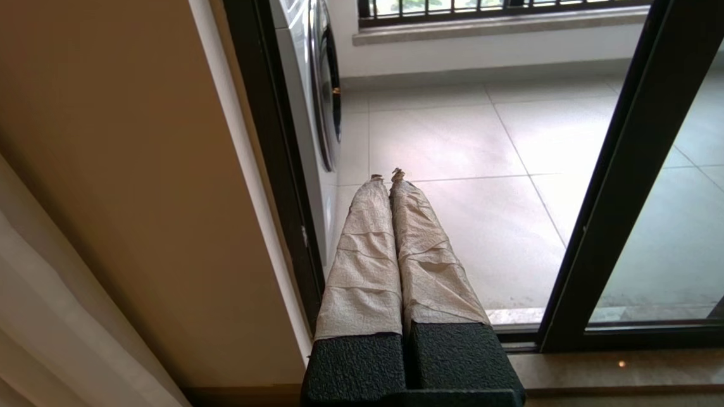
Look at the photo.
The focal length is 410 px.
Who is nearer to the camera, the surface at [173, 189] or the surface at [510, 49]? -> the surface at [173, 189]
Now determine: the surface at [279, 202] or the surface at [553, 80], which is farther from the camera? -> the surface at [553, 80]
please estimate depth for the surface at [535, 51]
[metres] -> 2.13m
How far is the surface at [550, 61] from where the picture was taken? [metres] -> 2.14m
Give me the direct distance from the surface at [510, 49] to the surface at [553, 80]. [metres] -> 0.27m
What distance separates the surface at [480, 175] from the camera? [metres] -> 1.64m
